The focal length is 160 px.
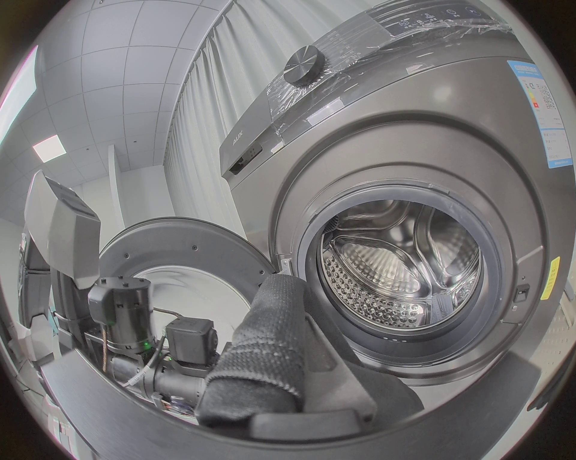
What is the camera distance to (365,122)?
0.450 feet

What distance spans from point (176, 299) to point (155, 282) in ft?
0.157

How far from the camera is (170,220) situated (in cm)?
23.7

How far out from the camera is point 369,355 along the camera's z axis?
234 mm

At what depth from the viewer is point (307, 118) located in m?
0.174

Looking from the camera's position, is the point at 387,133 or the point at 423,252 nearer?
the point at 387,133

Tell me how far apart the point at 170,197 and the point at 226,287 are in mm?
4439

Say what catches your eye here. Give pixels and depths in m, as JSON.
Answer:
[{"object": "steel drum", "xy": [396, 263], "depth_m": 0.423}]

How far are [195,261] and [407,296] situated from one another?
0.599 m

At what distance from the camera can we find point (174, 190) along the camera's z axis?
288.0 cm

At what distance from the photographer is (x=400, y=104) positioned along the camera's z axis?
0.346 ft

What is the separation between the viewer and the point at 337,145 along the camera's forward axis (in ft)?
0.566

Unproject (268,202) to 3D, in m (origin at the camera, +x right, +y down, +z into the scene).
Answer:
(-0.036, -0.050, 0.285)

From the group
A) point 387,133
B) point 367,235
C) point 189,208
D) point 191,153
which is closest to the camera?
point 387,133

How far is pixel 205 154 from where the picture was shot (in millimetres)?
1437

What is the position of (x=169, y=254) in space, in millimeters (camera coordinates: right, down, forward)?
(-205, 43, 225)

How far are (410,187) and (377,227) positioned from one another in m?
0.337

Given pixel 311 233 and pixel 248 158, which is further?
pixel 248 158
